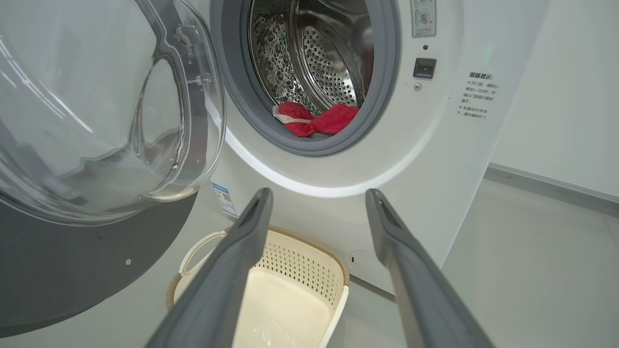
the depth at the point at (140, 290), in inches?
20.6 in

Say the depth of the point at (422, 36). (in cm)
24.4 cm

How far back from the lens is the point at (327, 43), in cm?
62.3 cm

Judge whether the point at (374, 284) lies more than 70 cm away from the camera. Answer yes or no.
no

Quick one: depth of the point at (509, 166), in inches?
29.0 in

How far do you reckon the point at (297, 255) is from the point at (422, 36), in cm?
41.5 cm

